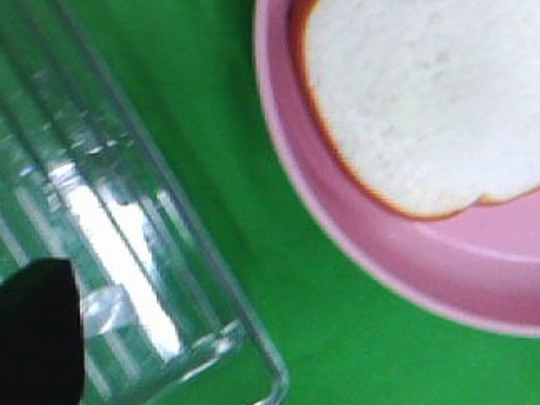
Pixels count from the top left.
How far is it from the point at (374, 330) over to the flat bread slice seen at (500, 32) (cm)?
=> 11.9 cm
How far is it from the point at (360, 379) over to the point at (477, 54) (cm)?
=> 12.8 cm
How far is it from the point at (435, 164) over to the point at (429, 90) (cm)?
=> 2.5 cm
How far is it from the point at (524, 247) over to the point at (194, 322) (cm)?
=> 12.4 cm
Which one's nearer, the point at (374, 330) or the flat bread slice seen at (500, 32)?
=> the flat bread slice seen at (500, 32)
What distance is the point at (435, 164) from the camera at (cm)?
=> 27.6 cm
